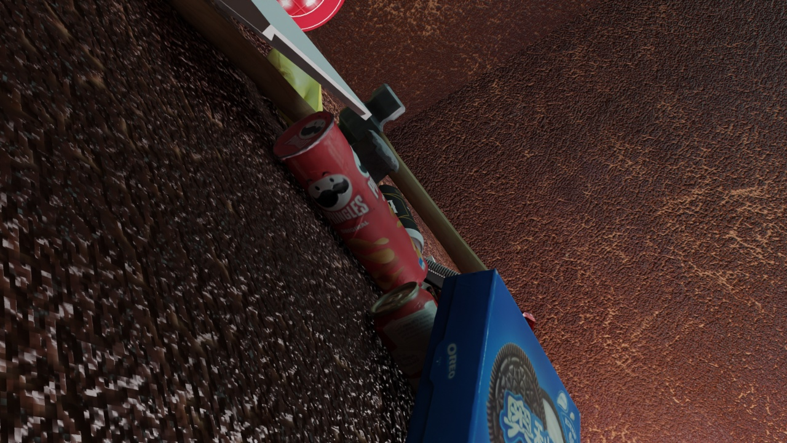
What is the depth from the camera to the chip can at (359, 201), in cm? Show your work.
Edges: (296, 122), (400, 285)
Actual span across the line of sight ≈ 21.8 cm
Span in pixels = √((400 − 296)² + (285 − 122)²) = 193 px
Focal length ≈ 560 px
Depth = focal length × actual span / span in pixels = 560 × 21.8 / 193 = 63.3 cm
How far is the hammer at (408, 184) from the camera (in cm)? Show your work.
Edges: (350, 109), (480, 271)
Actual span across the line of sight ≈ 28.2 cm
Span in pixels = √((480 − 350)² + (271 − 109)²) = 208 px
Depth = focal length × actual span / span in pixels = 560 × 28.2 / 208 = 75.9 cm
